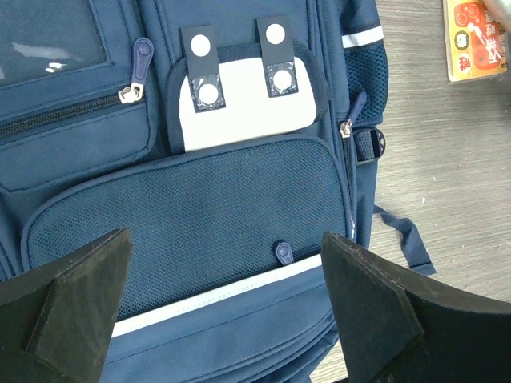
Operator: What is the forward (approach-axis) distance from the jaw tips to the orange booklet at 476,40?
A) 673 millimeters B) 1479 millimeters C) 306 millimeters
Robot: C
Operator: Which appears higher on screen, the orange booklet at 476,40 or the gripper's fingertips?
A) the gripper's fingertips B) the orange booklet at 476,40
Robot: B
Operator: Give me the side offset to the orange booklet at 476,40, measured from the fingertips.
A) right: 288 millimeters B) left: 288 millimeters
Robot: A
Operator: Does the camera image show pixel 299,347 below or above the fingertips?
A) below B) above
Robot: A
